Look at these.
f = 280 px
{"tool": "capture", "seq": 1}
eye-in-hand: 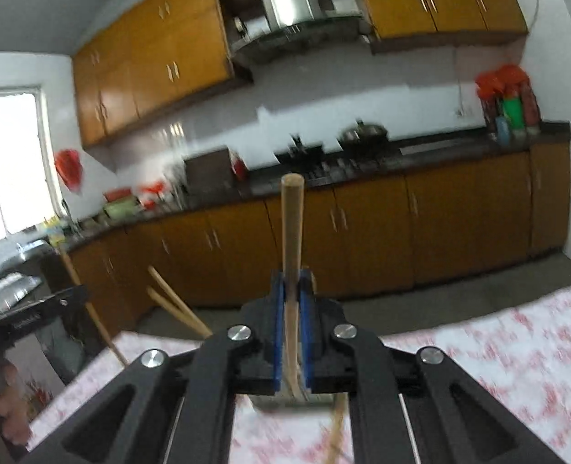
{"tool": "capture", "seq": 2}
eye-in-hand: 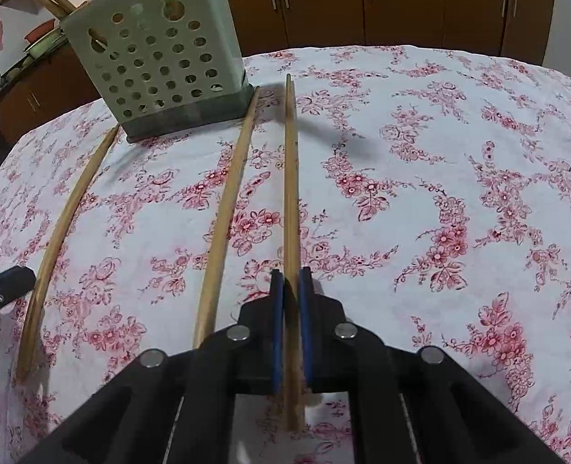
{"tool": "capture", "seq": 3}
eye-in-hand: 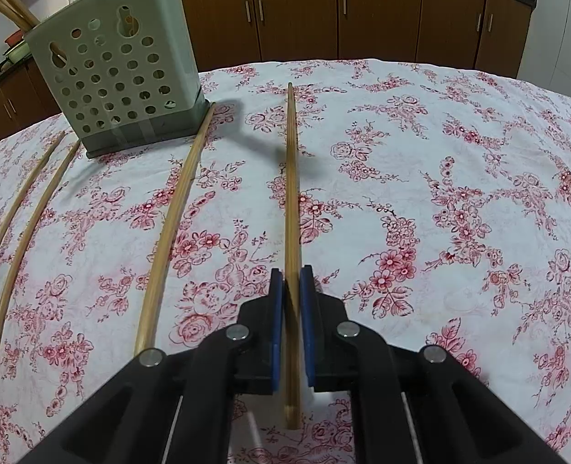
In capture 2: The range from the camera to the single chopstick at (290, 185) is 17 centimetres.
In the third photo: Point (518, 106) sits 23 centimetres from the camera.
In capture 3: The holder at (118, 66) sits 16 centimetres from the camera.
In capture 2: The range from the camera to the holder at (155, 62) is 17 centimetres.
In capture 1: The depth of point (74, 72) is 176 centimetres.
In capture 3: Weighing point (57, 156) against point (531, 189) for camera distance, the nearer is point (531, 189).
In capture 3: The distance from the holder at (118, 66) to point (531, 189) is 33 centimetres.
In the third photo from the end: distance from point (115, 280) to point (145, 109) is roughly 125 centimetres
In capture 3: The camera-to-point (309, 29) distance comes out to 105 centimetres.
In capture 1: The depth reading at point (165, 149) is 221 centimetres.
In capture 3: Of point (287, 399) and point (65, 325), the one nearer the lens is point (287, 399).
